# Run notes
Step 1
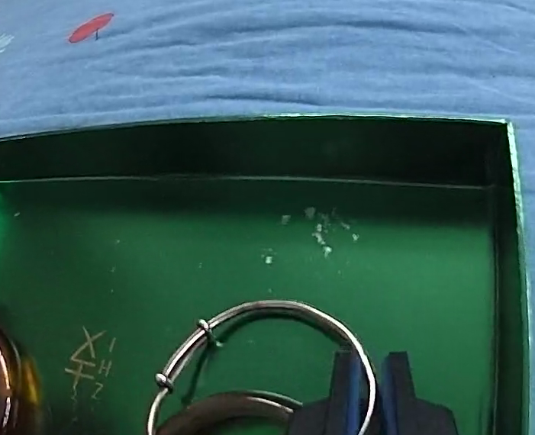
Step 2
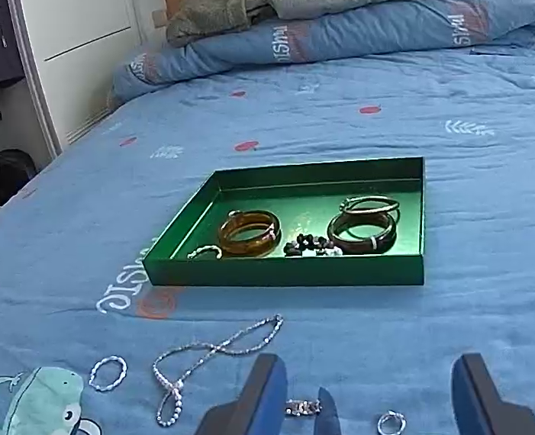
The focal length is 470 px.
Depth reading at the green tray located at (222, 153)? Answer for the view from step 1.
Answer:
7.5 inches
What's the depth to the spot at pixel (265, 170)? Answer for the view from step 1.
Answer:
7.5 inches
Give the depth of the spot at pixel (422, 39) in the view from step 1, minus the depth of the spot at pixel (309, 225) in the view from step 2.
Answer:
-12.2 inches
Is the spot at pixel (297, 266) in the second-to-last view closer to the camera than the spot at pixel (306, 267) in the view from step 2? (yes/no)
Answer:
Yes
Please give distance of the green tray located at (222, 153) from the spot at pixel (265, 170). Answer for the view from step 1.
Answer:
0.7 inches
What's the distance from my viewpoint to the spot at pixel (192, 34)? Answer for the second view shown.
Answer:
58.3 inches
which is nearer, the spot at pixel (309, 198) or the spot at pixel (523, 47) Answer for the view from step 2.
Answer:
The spot at pixel (309, 198)
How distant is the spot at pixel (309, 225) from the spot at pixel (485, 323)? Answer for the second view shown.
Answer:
9.9 inches
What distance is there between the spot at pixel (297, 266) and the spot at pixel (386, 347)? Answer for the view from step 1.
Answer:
1.7 inches
